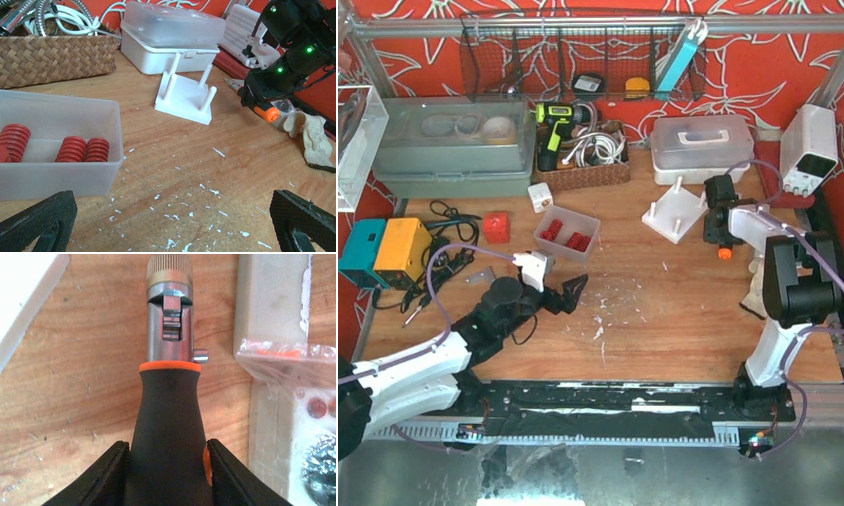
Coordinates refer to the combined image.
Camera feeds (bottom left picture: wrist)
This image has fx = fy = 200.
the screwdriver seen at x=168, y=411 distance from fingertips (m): 0.023
